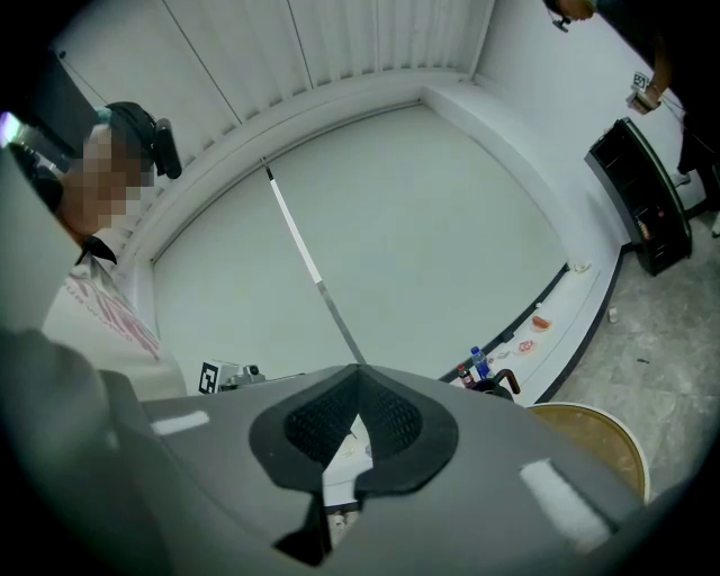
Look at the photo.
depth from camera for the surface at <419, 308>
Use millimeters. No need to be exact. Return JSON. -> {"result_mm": 888}
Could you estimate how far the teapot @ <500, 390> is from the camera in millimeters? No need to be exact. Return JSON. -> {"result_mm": 335}
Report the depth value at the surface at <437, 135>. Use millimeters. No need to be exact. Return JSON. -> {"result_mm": 1138}
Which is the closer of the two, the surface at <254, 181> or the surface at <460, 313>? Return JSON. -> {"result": "surface at <460, 313>"}
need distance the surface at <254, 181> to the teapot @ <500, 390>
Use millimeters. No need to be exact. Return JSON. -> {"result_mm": 1936}
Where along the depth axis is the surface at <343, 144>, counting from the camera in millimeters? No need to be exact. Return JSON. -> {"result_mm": 1185}
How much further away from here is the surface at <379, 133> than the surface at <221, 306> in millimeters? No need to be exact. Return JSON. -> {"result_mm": 179}
